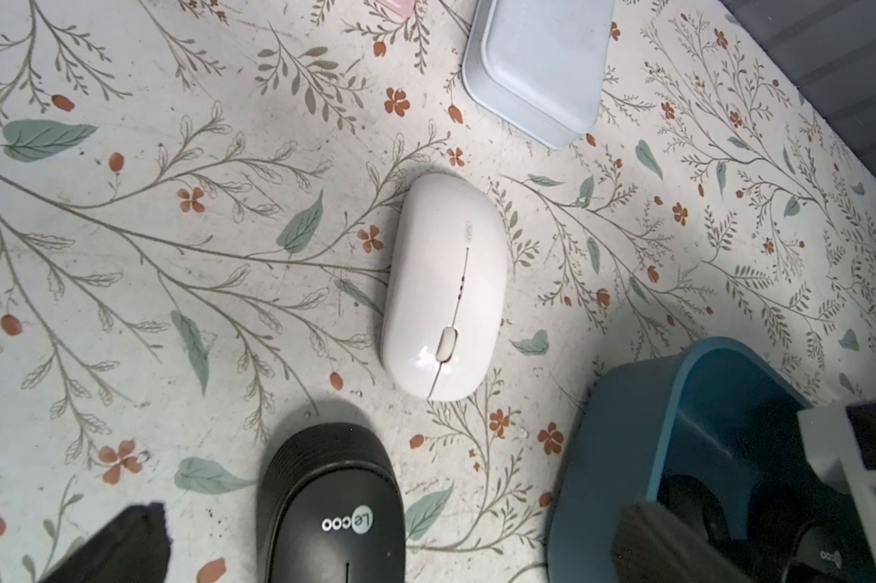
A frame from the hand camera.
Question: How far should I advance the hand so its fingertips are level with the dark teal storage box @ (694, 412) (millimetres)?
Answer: about 167 millimetres

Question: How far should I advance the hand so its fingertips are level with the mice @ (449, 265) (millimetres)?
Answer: about 139 millimetres

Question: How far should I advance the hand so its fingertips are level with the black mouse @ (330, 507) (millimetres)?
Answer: about 60 millimetres

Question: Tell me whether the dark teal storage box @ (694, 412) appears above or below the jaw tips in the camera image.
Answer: above

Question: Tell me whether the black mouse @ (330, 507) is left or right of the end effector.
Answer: left

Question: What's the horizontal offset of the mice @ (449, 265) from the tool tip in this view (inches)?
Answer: 1.2 inches to the right

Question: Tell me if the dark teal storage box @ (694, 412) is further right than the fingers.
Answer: yes

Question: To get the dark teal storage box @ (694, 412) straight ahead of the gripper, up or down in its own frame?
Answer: down

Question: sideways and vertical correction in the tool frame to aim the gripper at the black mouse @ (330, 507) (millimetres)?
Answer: 21 millimetres to the left; 74 millimetres down

